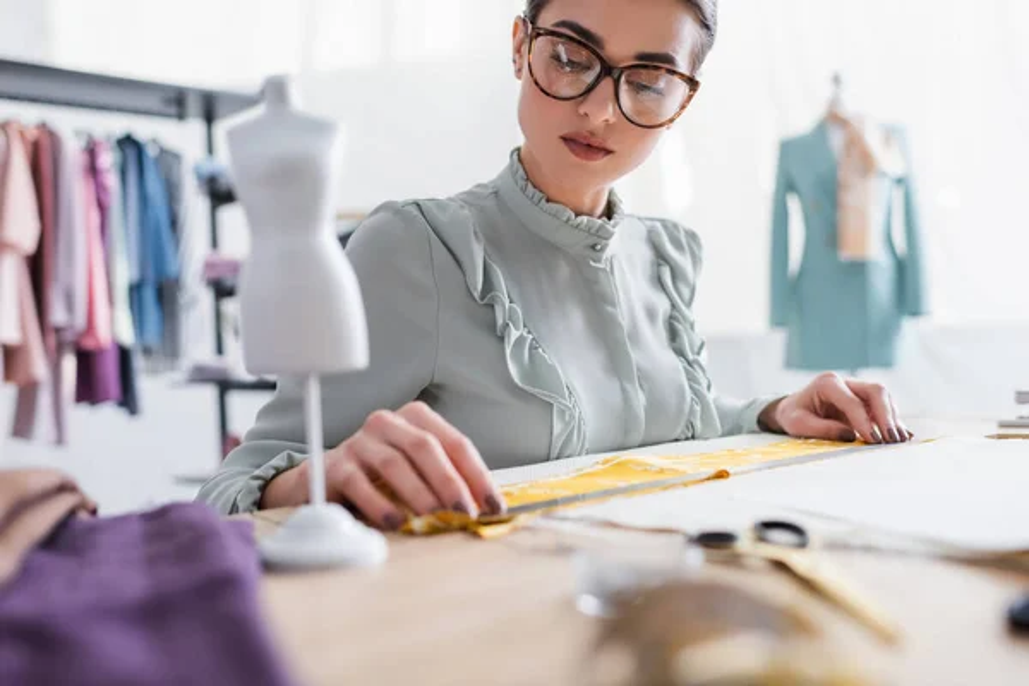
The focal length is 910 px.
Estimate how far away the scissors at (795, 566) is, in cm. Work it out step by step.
Edge pixels: (692, 534), (898, 638)
True size across the view ≈ 13.1 cm
Size in pixels = √((898 - 692)² + (638 - 534)²) = 231 px
Depth = focal length · true size / size in pixels = 910 · 13.1 / 231 = 51.6 cm
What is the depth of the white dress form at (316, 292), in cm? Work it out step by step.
Edge pixels: (282, 76), (325, 570)
True size across the view ≈ 28.1 cm
Size in pixels = √((325 - 282)² + (570 - 76)²) = 496 px
Depth = focal length · true size / size in pixels = 910 · 28.1 / 496 = 51.6 cm
